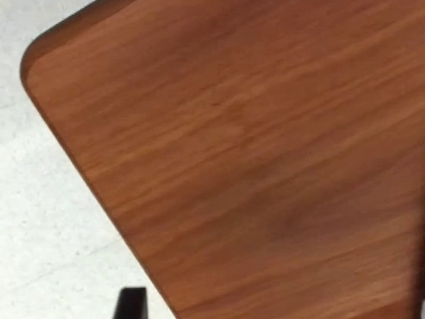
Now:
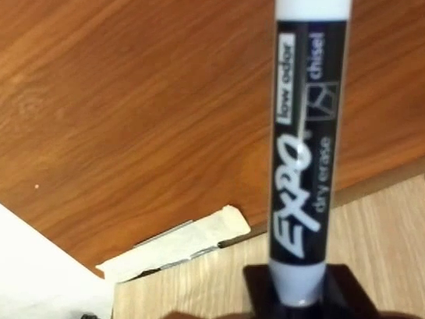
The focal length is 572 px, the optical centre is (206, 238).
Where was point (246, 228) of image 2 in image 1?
out of view
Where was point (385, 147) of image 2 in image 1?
out of view
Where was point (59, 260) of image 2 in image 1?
out of view
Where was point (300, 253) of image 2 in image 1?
moved
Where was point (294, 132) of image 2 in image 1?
moved
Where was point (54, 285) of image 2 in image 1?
out of view
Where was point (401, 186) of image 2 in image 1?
out of view
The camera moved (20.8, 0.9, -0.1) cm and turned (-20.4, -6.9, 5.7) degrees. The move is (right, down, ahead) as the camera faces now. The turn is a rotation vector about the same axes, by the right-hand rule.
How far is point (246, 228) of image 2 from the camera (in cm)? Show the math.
Match in image 1: out of view, so can't triangulate
Depth by eye ≈ 34.9 cm
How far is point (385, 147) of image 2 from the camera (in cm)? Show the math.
Match in image 1: out of view, so can't triangulate
Depth by eye ≈ 29.8 cm
